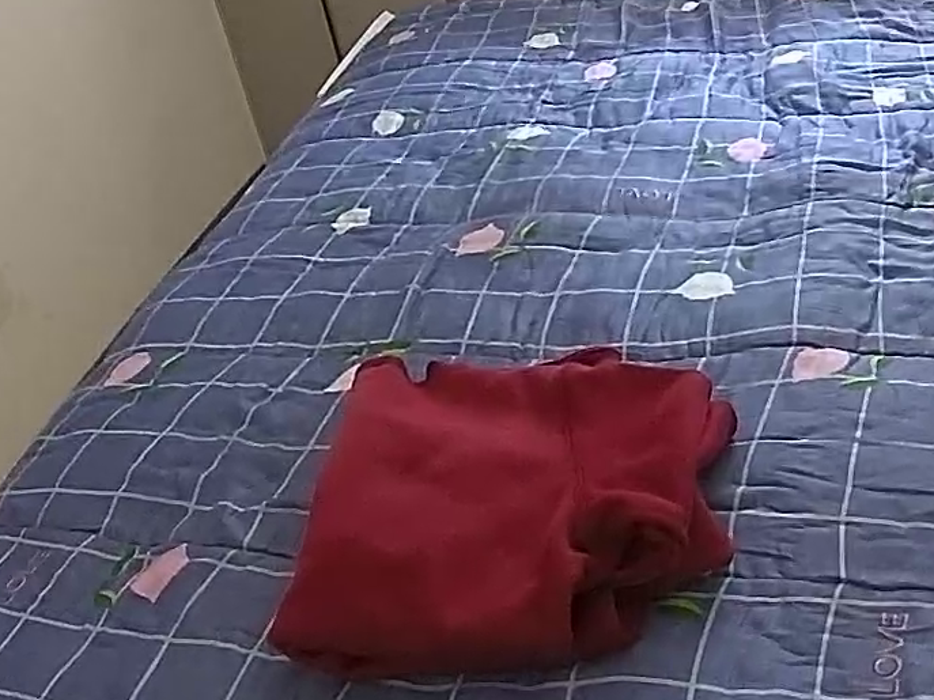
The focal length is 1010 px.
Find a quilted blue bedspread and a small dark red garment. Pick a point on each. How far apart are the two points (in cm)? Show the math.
Quilted blue bedspread: pixel (844, 188), depth ≈ 86.5 cm
Small dark red garment: pixel (496, 518), depth ≈ 59.3 cm
Difference in the image plane ≈ 44.1 cm
Depth difference = 86.5 - 59.3 = 27.2 cm
Straight-line distance = √(difference in the image plane² + depth difference²) = √(44.1² + 27.2²) = 51.8 cm
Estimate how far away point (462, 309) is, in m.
0.853
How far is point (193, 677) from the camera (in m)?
0.606
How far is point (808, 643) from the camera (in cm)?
53.3
